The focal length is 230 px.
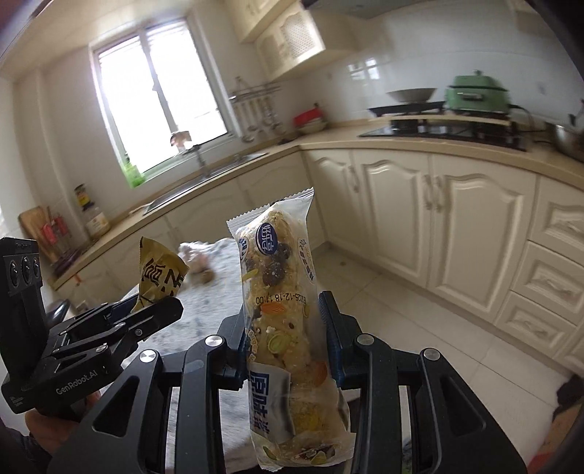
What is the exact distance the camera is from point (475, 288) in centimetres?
63.6

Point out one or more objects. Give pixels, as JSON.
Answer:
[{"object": "clear nut-bar packet", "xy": [283, 291]}]

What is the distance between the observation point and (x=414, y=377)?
0.209ft

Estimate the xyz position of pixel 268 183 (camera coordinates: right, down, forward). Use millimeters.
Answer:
(-100, -302, 1179)

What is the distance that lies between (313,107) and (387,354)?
1.940 meters

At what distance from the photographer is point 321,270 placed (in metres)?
1.396

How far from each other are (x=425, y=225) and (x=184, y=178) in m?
1.446

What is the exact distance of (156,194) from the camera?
1340 mm

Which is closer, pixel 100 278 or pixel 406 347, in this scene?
pixel 406 347

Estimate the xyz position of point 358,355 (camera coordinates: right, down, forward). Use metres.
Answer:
(0.027, 0.044, 0.075)

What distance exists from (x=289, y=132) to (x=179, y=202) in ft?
3.607

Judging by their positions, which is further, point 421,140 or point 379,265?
point 379,265

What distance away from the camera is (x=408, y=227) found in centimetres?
84.5

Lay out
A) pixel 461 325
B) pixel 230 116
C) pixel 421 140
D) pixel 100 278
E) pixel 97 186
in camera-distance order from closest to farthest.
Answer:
pixel 421 140 → pixel 461 325 → pixel 100 278 → pixel 97 186 → pixel 230 116

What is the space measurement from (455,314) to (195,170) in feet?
5.777

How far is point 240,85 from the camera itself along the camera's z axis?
4.532ft

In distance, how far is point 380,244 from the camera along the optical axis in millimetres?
1058

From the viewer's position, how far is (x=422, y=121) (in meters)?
0.660
